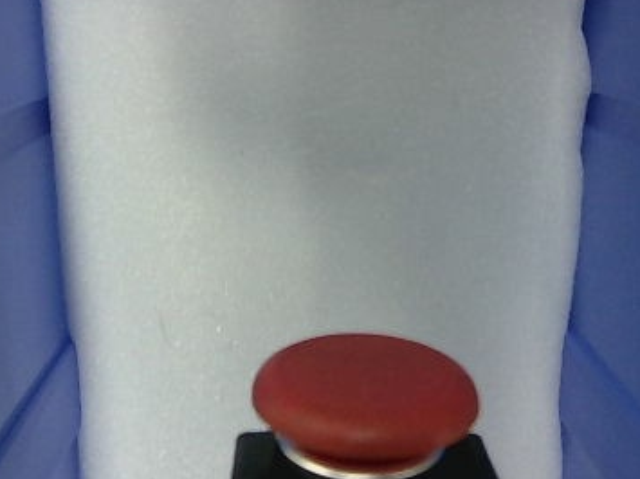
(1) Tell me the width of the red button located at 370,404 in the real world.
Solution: 39 millimetres
